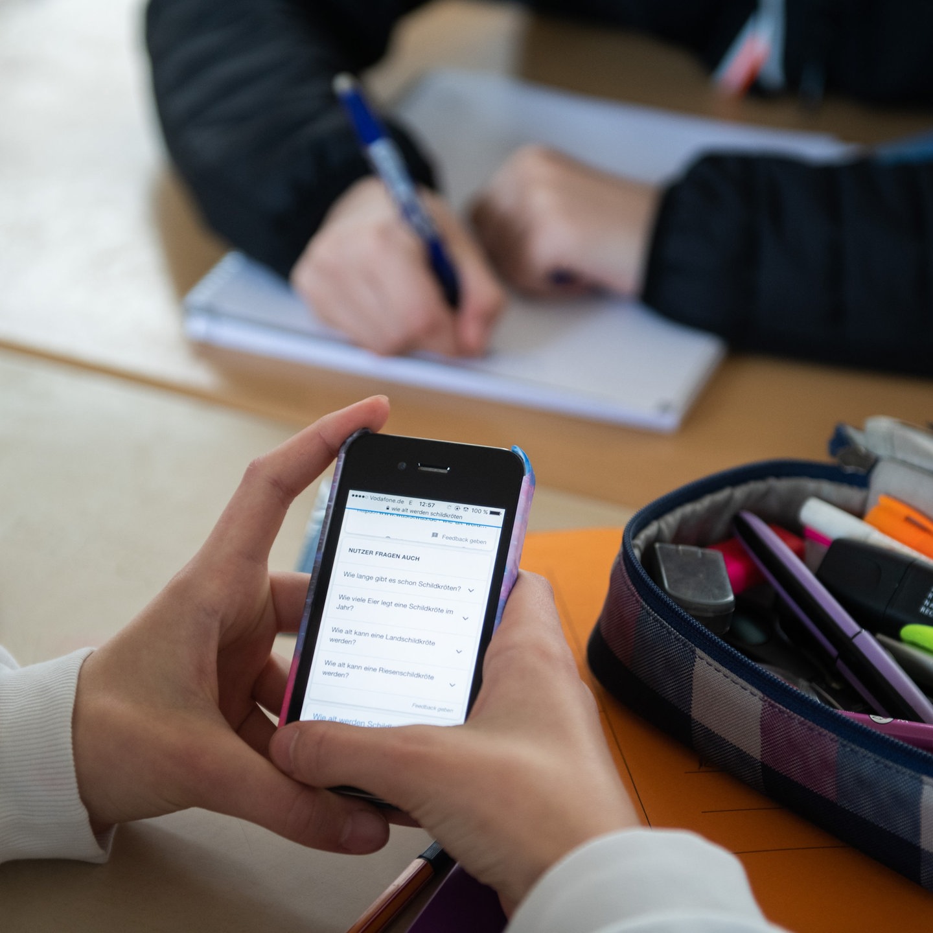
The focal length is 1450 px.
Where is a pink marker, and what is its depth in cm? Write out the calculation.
Pixel: (746, 564)
Edge pixels: (726, 570), (801, 538)
Span in pixels = √((801 − 726)² + (570 − 538)²) = 82 px
Real span ≈ 2.9 cm
Depth = focal length × real span ÷ span in pixels = 1450 × 2.9 ÷ 82 = 51.3 cm
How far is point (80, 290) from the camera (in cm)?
71.5
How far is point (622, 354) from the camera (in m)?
0.68
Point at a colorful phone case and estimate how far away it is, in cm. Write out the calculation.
Pixel: (326, 519)
Edge pixels: (304, 606), (534, 494)
Span in pixels = √((534 − 304)² + (606 − 494)²) = 256 px
Real span ≈ 8.3 cm
Depth = focal length × real span ÷ span in pixels = 1450 × 8.3 ÷ 256 = 47.0 cm
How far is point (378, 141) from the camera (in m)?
0.69
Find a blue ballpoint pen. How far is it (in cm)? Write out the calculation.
Pixel: (398, 182)
Edge pixels: (339, 76), (459, 303)
Span in pixels = √((459 − 339)² + (303 − 76)²) = 257 px
Real span ≈ 12.2 cm
Depth = focal length × real span ÷ span in pixels = 1450 × 12.2 ÷ 257 = 68.8 cm
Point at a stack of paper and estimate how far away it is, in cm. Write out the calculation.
Pixel: (530, 332)
Edge pixels: (190, 332), (843, 150)
Span in pixels = √((843 − 190)² + (332 − 150)²) = 678 px
Real span ≈ 32.7 cm
Depth = focal length × real span ÷ span in pixels = 1450 × 32.7 ÷ 678 = 69.9 cm
